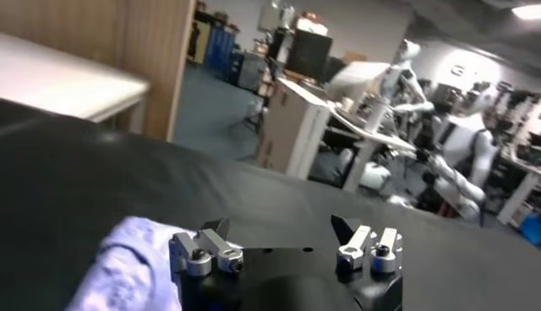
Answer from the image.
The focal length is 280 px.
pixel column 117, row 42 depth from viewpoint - 125.5 centimetres
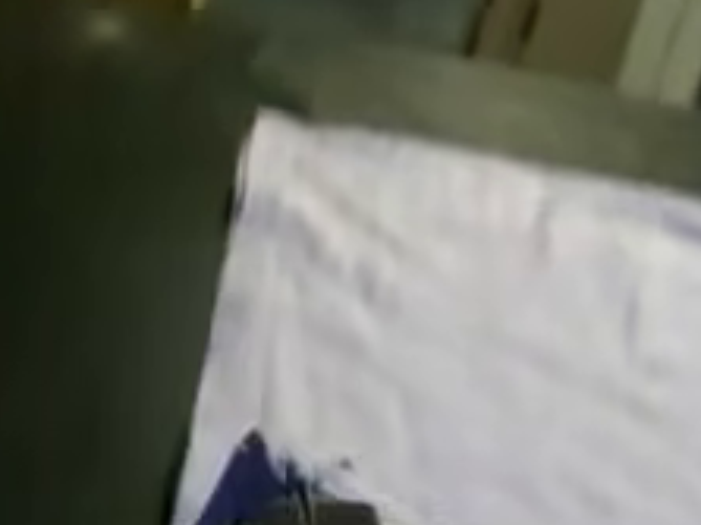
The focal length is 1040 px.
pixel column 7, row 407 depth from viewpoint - 34.6 centimetres
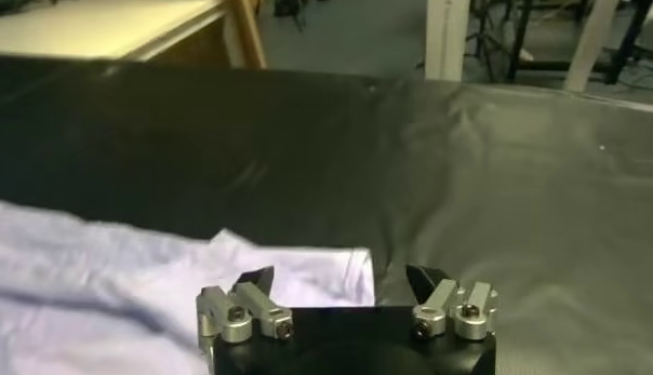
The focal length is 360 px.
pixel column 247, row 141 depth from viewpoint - 46.5 centimetres
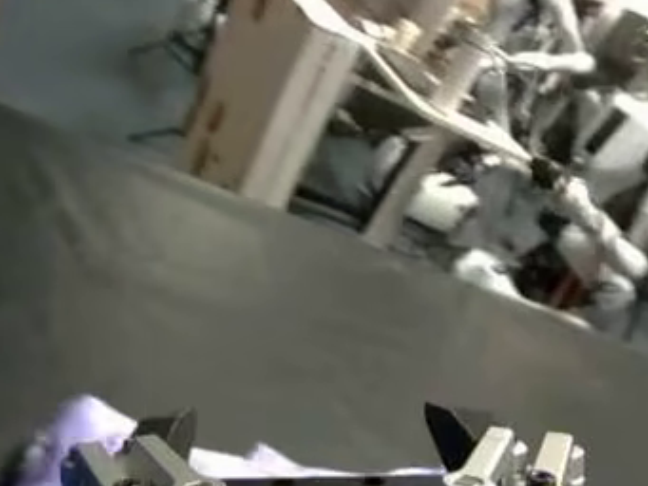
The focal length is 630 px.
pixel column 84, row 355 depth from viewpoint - 38.4 centimetres
